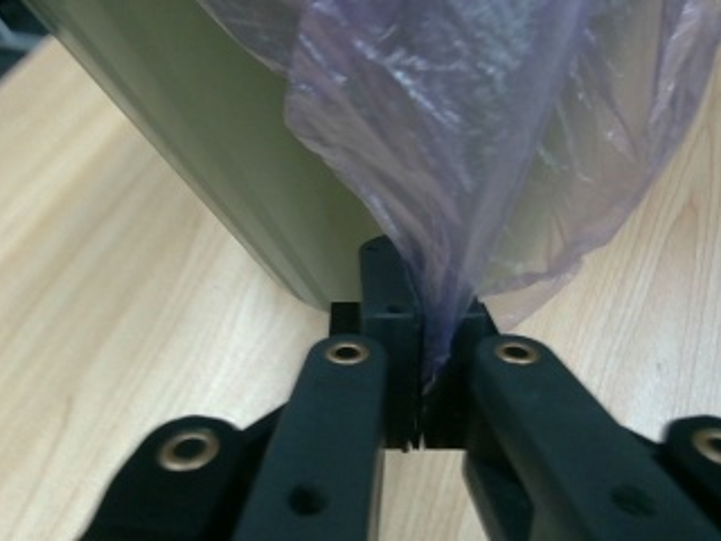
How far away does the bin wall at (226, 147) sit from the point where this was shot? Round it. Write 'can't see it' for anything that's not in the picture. The photo places the bin wall at (226, 147) at a depth of 5 inches.
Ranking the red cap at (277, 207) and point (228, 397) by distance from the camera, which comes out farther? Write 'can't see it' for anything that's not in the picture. can't see it
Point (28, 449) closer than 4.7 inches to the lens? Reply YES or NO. NO.
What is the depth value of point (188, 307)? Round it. The scene depth at point (188, 307) is 10 inches.
